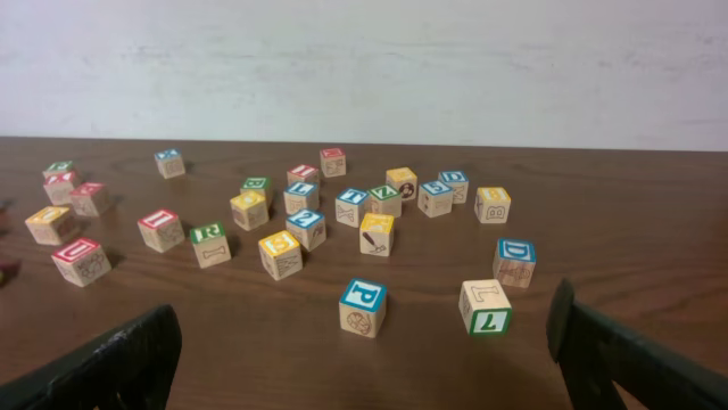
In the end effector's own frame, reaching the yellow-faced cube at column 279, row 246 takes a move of 8 cm to the left, 11 cm down and 22 cm forward.
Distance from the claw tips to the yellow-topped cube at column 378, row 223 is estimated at 28 cm.
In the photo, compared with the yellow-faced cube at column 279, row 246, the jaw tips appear lower.
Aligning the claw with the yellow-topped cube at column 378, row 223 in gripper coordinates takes 2 cm to the right and 10 cm down.
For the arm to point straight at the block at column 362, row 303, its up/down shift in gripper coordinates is 12 cm down.
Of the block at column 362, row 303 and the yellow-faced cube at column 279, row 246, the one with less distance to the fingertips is the block.
